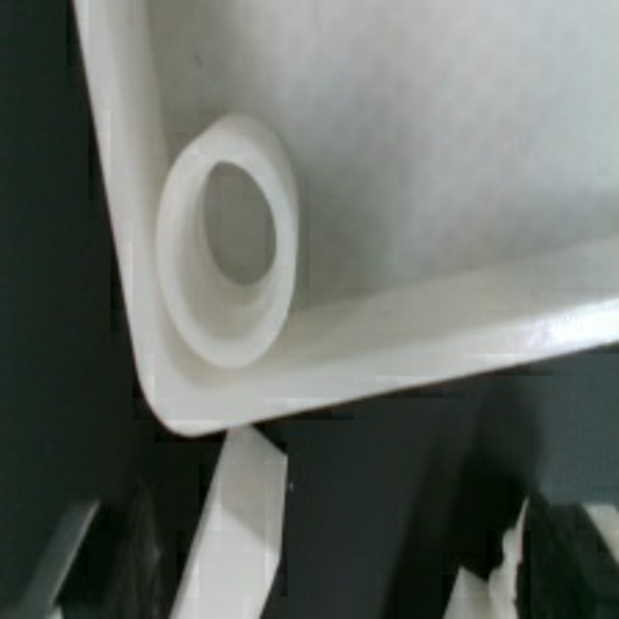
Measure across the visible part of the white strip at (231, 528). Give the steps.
Physical span: about 2.4 cm
Edges: (199, 519), (281, 544)
Span in the image = sqrt((281 - 199)^2 + (544 - 519)^2) = 86 px
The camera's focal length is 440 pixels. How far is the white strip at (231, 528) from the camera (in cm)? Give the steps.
Distance = focal length * physical span / span in the image = 440 * 2.4 / 86 = 12.3 cm
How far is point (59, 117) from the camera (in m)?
0.128
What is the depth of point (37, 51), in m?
0.125
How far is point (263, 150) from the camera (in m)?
0.103
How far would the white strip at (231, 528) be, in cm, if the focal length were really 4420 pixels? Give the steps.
Distance = focal length * physical span / span in the image = 4420 * 2.4 / 86 = 123.3 cm
